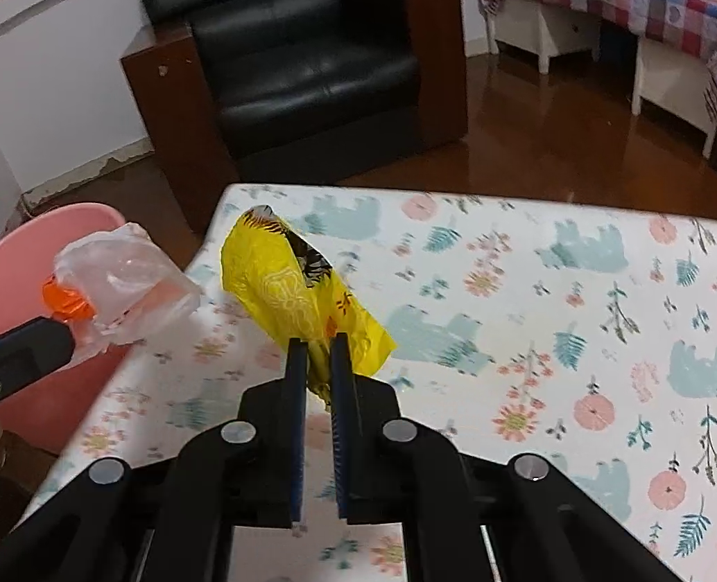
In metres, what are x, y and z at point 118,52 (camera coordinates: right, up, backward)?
(-0.928, 0.916, -1.277)

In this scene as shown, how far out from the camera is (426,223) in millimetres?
296

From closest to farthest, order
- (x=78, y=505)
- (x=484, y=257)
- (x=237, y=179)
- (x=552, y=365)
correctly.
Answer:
(x=78, y=505) → (x=552, y=365) → (x=484, y=257) → (x=237, y=179)

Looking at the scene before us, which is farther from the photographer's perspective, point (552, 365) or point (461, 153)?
point (461, 153)

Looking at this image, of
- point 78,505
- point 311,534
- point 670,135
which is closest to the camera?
point 78,505

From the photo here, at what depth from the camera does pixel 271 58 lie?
112.4cm

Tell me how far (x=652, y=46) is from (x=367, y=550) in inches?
65.58

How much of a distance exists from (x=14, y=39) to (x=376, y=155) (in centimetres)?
149.4

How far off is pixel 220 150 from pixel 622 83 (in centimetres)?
175.0

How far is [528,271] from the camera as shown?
10.22 inches

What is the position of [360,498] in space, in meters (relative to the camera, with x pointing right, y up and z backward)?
(0.001, -0.038, -0.071)

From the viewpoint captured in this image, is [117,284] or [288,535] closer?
[117,284]

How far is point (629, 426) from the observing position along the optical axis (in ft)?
0.59

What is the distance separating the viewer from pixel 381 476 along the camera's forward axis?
77mm

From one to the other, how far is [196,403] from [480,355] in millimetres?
162

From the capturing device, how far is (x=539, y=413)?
19.9 centimetres

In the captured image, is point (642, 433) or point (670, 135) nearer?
point (642, 433)

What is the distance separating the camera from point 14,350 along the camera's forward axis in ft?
0.36

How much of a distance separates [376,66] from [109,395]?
1.04 metres

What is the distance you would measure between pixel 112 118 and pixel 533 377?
1824 millimetres

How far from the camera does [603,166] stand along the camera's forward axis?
113.1 cm

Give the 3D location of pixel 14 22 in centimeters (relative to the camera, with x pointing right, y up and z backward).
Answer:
(-130.5, 99.2, -97.7)

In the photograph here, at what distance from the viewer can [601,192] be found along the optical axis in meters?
1.05
